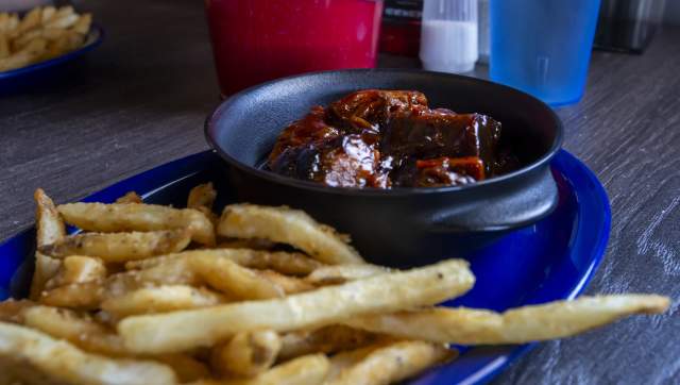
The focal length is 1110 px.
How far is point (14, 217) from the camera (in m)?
0.493
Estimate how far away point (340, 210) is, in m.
0.384
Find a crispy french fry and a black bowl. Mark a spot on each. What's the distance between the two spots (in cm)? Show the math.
Crispy french fry: at (296, 307), depth ≈ 33.2 cm
Black bowl: at (393, 210), depth ≈ 37.9 cm
Difference across the image ≈ 4.2 cm
Depth difference = 37.9 − 33.2 = 4.7 cm
Total distance = √(difference across the image² + depth difference²) = √(4.2² + 4.7²) = 6.3 cm
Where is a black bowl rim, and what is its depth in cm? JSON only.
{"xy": [398, 189], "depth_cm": 37.4}
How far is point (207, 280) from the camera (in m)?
0.353
